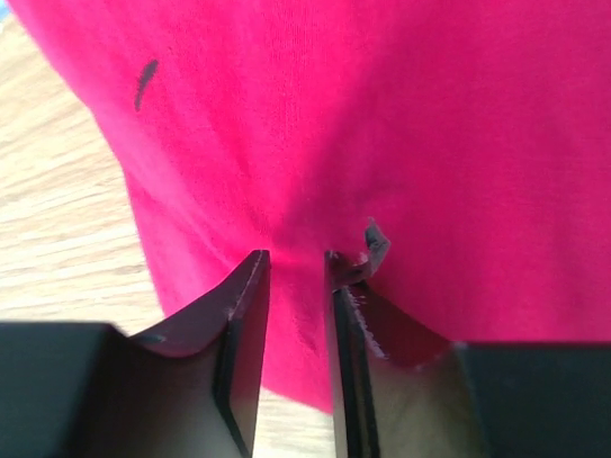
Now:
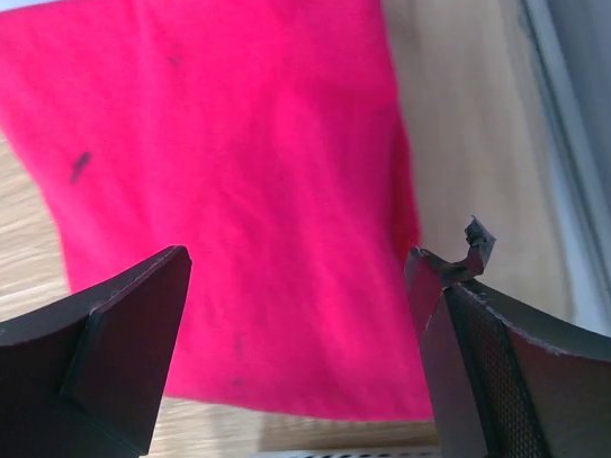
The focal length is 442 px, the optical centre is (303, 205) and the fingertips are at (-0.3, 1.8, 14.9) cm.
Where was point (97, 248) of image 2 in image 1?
[176, 198]
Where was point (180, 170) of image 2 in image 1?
[300, 83]
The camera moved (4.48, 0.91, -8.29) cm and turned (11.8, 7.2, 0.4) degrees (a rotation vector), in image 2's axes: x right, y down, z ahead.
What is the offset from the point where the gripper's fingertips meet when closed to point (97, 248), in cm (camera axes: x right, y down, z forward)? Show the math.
Same point in image 1: (176, 198)
Lens distortion: small
Corrected for the turn = (176, 198) rotated by (-11.8, -7.2, -0.4) degrees = (110, 293)
Shift in y = 293 − 248 = 45 px
Pixels from centre = 293 − 205 = 88 px
Depth = (focal length × move down − pixels from centre × move ahead) ÷ shift = (442 × 0.91 − 88 × (-8.29)) ÷ 45 = (402.22 − (-729.52)) ÷ 45 = 1131.74 ÷ 45 = 25.1 cm
Right of the camera = (x − centre x) × depth ÷ focal length = (97 − 303) × 25.1 ÷ 442 = -11.7 cm
Down from the camera = (y − centre y) × depth ÷ focal length = (248 − 205) × 25.1 ÷ 442 = 2.4 cm
From the fingertips = (right, down, depth) − fingertips = (-11.7, 2.4, 25.1) − (-0.3, 1.8, 14.9) = (-11.4, 0.6, 10.2) cm
Between the fingers? no
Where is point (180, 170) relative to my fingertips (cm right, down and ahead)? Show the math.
Same point in image 1: (300, 83)
Lens distortion: small
Corrected for the turn = (300, 83) rotated by (-11.8, -7.2, -0.4) degrees = (244, 177)
Shift in x = 244 − 180 = 64 px
Pixels from centre = 244 − 303 = -59 px
Depth = (focal length × move right − pixels from centre × move ahead) ÷ shift = (442 × 4.48 − (-59) × (-8.29)) ÷ 64 = (1980.16 − 489.11) ÷ 64 = 1491.05 ÷ 64 = 23.3 cm
Right of the camera = (x − centre x) × depth ÷ focal length = (180 − 303) × 23.3 ÷ 442 = -6.5 cm
Down from the camera = (y − centre y) × depth ÷ focal length = (170 − 205) × 23.3 ÷ 442 = -1.8 cm
From the fingertips = (right, down, depth) − fingertips = (-6.5, -1.8, 23.3) − (-0.3, 1.8, 14.9) = (-6.2, -3.6, 8.4) cm
Between the fingers? no
